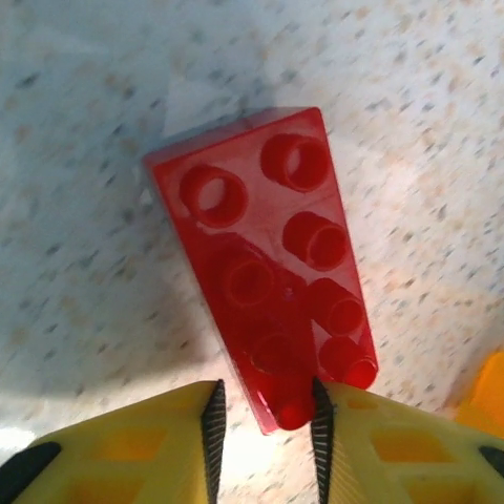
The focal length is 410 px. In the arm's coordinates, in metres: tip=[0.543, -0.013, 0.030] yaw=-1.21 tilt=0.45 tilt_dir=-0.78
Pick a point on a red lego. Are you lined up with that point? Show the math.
Red lego: at (249, 191)
Spot straight below the gripper: (268, 401)
Offset right in the picture ~ -0.005 m
Offset up in the picture ~ 0.049 m
Picture right, in the arm's axes = (cos(yaw), sin(yaw)) = (cos(-1.21), sin(-1.21)) = (0.353, -0.936)
Picture up, in the arm's axes = (-sin(yaw), cos(yaw)) = (0.936, 0.353)
Move = offset right * picture right + offset up * picture up = -0.005 * (0.353, -0.936) + 0.049 * (0.936, 0.353) = (0.044, 0.022) m
Goal = tip + move = (0.543, -0.013) + (0.044, 0.022) = (0.587, 0.009) m
Distance to move = sqrt(0.044**2 + 0.022**2) = 0.049 m
Lined up (within 0.02 m)? 0.049 >= 0.02, so no
